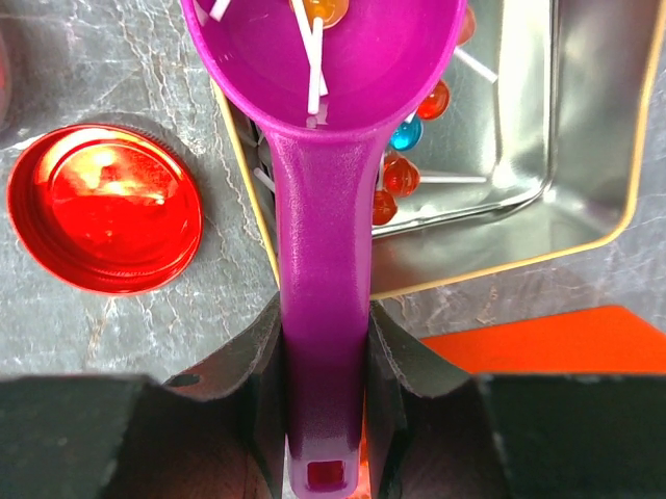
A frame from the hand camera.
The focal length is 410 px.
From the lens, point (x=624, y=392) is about 0.03 m away.
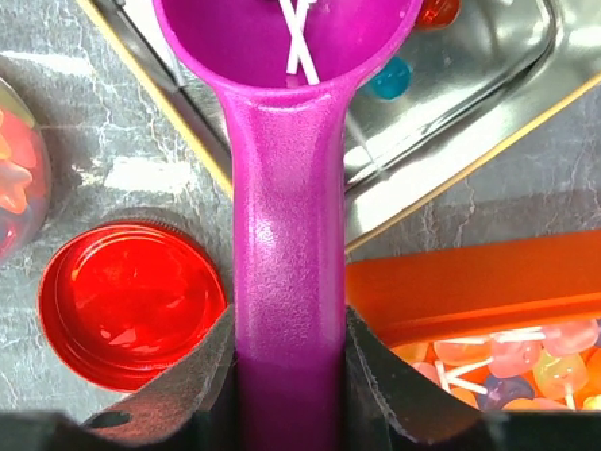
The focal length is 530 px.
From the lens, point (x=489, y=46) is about 0.18 m away.
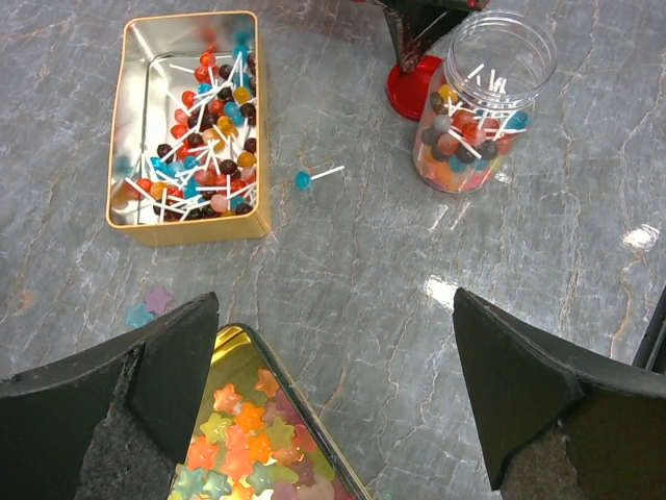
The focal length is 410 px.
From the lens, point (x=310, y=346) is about 0.32 m away.
